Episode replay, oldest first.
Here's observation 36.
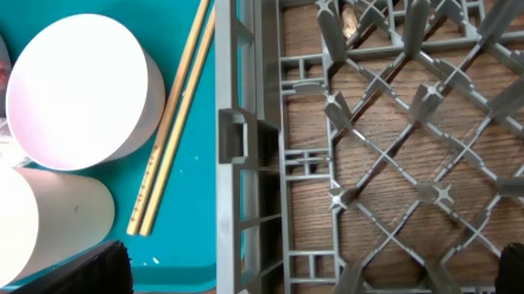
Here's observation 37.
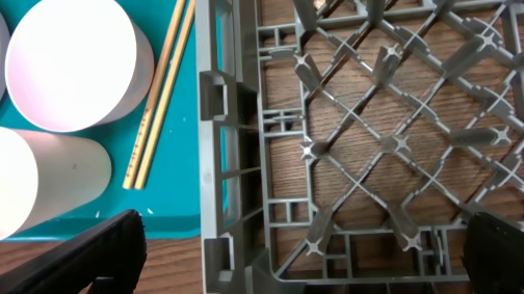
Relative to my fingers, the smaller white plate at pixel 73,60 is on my left.
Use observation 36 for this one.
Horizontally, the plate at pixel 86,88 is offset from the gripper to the left.
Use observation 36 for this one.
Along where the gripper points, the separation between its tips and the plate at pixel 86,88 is 22 cm.
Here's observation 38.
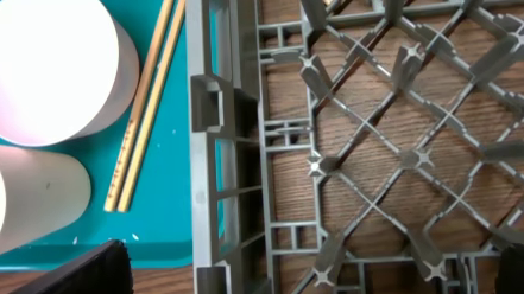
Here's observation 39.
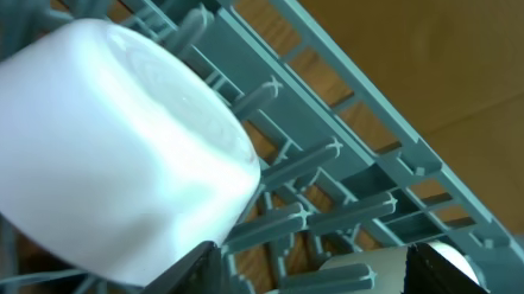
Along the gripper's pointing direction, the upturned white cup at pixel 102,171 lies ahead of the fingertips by 3 cm.
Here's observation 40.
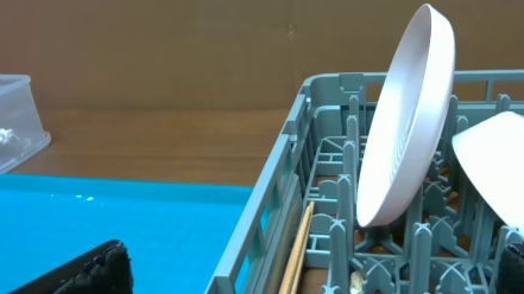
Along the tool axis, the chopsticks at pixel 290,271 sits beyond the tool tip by 15 cm.
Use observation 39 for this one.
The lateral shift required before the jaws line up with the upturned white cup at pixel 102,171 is 6 cm left.
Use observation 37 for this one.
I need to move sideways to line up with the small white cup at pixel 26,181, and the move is 19 cm left.
